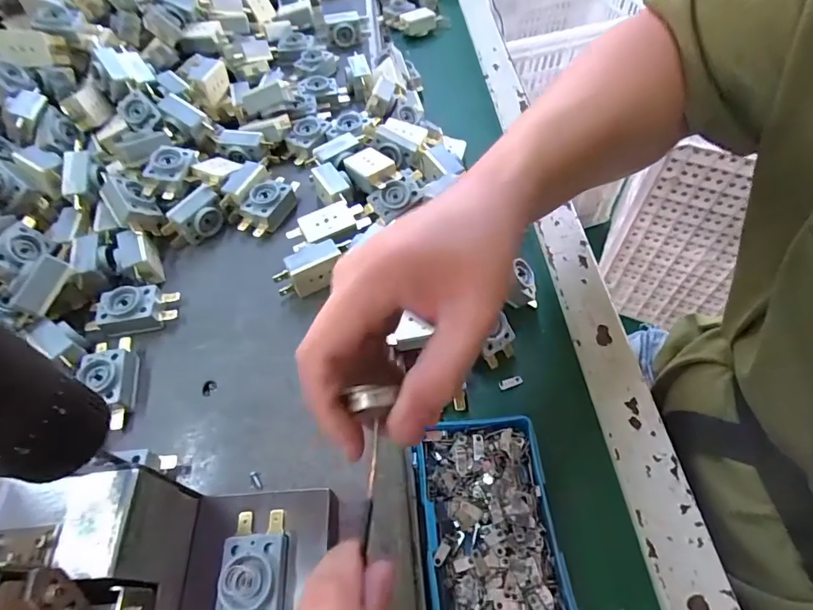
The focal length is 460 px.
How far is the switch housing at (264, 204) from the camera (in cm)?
36.9
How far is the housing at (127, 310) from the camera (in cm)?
31.9
